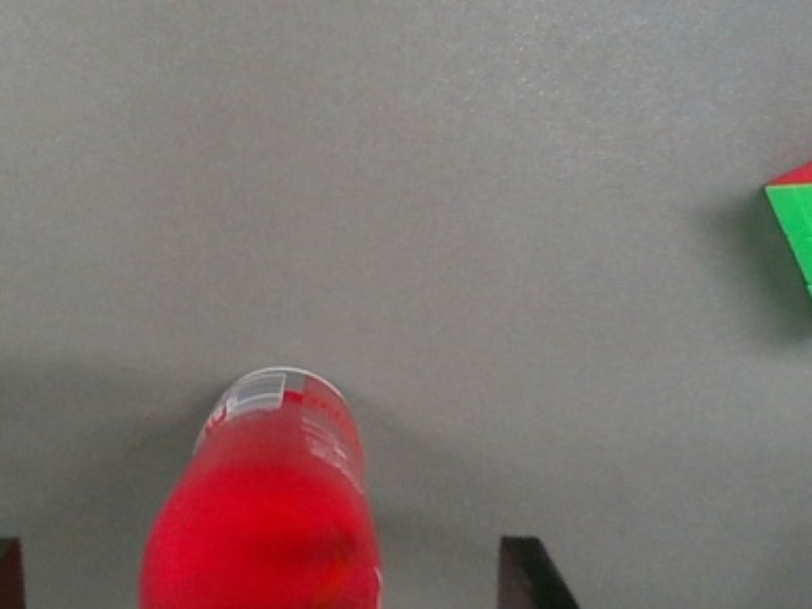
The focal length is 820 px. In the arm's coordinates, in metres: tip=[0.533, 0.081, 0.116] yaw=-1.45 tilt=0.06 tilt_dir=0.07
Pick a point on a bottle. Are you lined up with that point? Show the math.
Bottle: pixel (256, 578)
Going straight down, the gripper lands at: (252, 553)
Gap right in the image ≈ 0.001 m
Gap up in the image ≈ -0.002 m
Image right, in the arm's axes = (cos(yaw), sin(yaw)) = (cos(-1.45), sin(-1.45)) = (0.121, -0.993)
Image up, in the arm's axes = (-sin(yaw), cos(yaw)) = (0.993, 0.121)
Move = gap right · image right + gap up · image up = 0.001 · (0.121, -0.993) + (-0.002) · (0.993, 0.121) = (-0.002, -0.001) m
Goal = tip + move = (0.533, 0.081) + (-0.002, -0.001) = (0.531, 0.080) m
Length of the move = √((-0.002)² + (-0.001)²) = 0.002 m
Lined up (within 0.02 m)? 0.002 < 0.02, so yes
